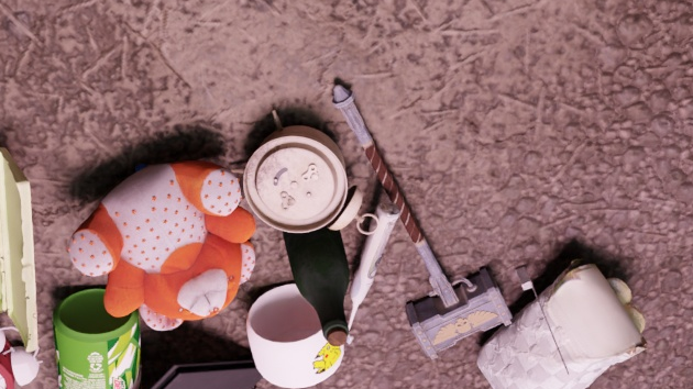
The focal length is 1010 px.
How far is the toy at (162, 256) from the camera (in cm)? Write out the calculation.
Edge pixels: (69, 247), (253, 248)
Physical size: about 17.0 cm
Size in pixels = sqrt((253 - 69)^2 + (248 - 247)^2) = 184 px
Distance from the camera = focal length * physical size / size in pixels = 1010 * 17.0 / 184 = 93.3 cm
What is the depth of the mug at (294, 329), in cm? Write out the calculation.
Edge pixels: (257, 298), (321, 382)
Physical size: about 10.8 cm
Size in pixels = sqrt((321 - 257)^2 + (382 - 298)^2) = 106 px
Distance from the camera = focal length * physical size / size in pixels = 1010 * 10.8 / 106 = 102.9 cm
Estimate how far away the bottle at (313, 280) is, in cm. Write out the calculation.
Edge pixels: (310, 232), (340, 346)
Physical size: about 10.8 cm
Size in pixels = sqrt((340 - 310)^2 + (346 - 232)^2) = 118 px
Distance from the camera = focal length * physical size / size in pixels = 1010 * 10.8 / 118 = 92.4 cm
